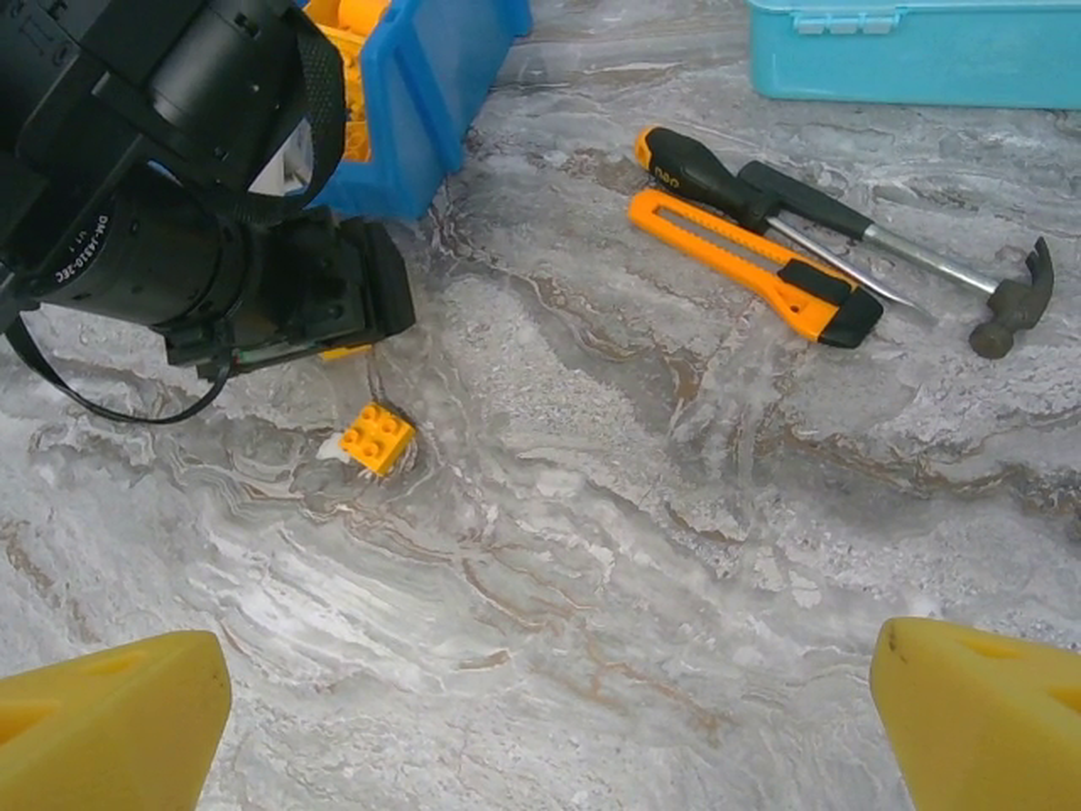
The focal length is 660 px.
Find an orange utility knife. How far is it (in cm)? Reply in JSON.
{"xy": [828, 308], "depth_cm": 33.0}
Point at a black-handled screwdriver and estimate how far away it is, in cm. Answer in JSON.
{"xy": [681, 161], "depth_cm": 37.7}
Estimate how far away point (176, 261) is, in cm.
23.6
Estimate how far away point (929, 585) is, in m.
0.28
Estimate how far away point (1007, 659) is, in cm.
7.5
